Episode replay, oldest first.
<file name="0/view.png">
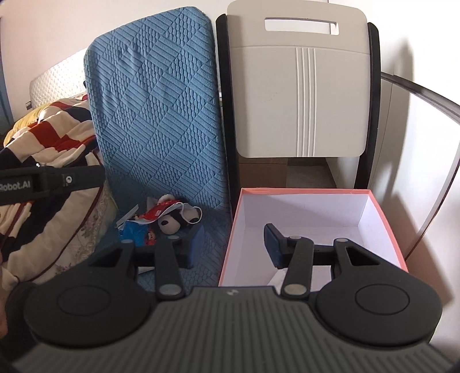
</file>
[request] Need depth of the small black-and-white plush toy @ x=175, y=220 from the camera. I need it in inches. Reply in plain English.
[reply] The small black-and-white plush toy @ x=175, y=220 is at a depth of 20.0 inches.
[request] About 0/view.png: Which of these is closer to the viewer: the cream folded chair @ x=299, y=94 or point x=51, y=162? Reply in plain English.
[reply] Checking the cream folded chair @ x=299, y=94 against point x=51, y=162, the one with less depth is the cream folded chair @ x=299, y=94.
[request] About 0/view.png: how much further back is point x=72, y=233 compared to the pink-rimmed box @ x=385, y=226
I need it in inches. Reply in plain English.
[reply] The offset in depth of point x=72, y=233 relative to the pink-rimmed box @ x=385, y=226 is 3.0 inches.
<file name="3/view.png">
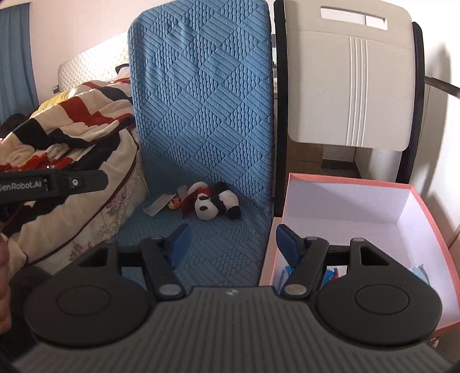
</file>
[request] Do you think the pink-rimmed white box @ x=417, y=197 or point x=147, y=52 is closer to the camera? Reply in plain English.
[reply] Between the pink-rimmed white box @ x=417, y=197 and point x=147, y=52, the one closer to the camera is the pink-rimmed white box @ x=417, y=197.
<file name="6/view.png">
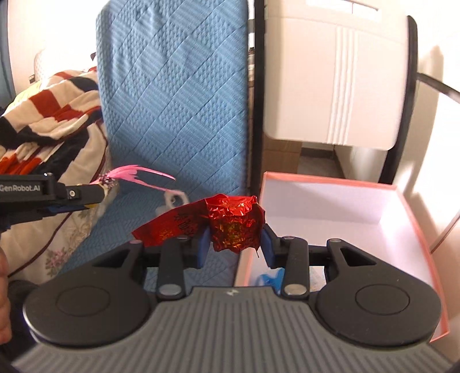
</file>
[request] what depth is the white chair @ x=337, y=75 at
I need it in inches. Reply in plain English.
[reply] The distance from the camera to the white chair @ x=337, y=75 is 12.7 inches.
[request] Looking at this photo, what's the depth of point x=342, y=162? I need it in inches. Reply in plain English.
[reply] Point x=342, y=162 lies at roughly 45.5 inches from the camera.
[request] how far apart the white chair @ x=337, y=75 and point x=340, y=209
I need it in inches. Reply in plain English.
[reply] Measured in 3D, the distance from the white chair @ x=337, y=75 to point x=340, y=209 is 11.1 inches.
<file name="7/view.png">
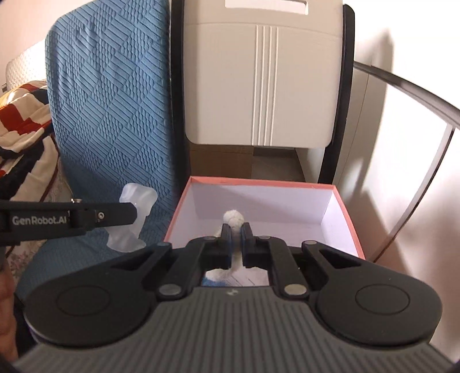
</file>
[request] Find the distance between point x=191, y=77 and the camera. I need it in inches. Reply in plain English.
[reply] Point x=191, y=77 appears at a camera distance of 13.8 inches.
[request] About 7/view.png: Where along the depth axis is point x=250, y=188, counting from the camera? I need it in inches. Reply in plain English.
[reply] The camera is separated from point x=250, y=188 by 16.9 inches.
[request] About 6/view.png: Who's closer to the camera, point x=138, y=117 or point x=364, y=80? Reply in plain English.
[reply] Out of point x=138, y=117 and point x=364, y=80, closest to the camera is point x=364, y=80.
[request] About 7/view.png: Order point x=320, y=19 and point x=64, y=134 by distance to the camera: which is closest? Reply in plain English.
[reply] Of point x=320, y=19 and point x=64, y=134, the one in front from the camera's view is point x=320, y=19.
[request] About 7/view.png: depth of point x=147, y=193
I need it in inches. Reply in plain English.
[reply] Seen from the camera, point x=147, y=193 lies at a depth of 7.2 inches.
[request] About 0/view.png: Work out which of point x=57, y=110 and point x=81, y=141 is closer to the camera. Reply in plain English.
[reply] Point x=57, y=110 and point x=81, y=141 differ in depth, and the closer of them is point x=81, y=141.
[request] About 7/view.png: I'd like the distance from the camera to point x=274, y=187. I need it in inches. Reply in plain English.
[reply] From the lens, point x=274, y=187 is about 16.6 inches away.
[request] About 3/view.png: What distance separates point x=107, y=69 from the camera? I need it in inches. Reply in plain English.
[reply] Point x=107, y=69 sits 49.7 inches from the camera.
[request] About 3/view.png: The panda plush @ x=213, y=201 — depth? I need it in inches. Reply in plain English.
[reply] The estimated depth of the panda plush @ x=213, y=201 from the camera is 19.3 inches.
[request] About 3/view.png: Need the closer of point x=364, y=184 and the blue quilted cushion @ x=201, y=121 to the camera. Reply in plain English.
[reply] Out of point x=364, y=184 and the blue quilted cushion @ x=201, y=121, closest to the camera is point x=364, y=184.
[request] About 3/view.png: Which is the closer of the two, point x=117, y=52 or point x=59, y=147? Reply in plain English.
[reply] Comparing how far point x=117, y=52 and point x=59, y=147 are from the camera, the nearer is point x=59, y=147.
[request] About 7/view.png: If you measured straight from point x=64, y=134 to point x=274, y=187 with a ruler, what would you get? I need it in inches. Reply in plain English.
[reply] A string stretched from point x=64, y=134 to point x=274, y=187 would measure 20.9 inches.
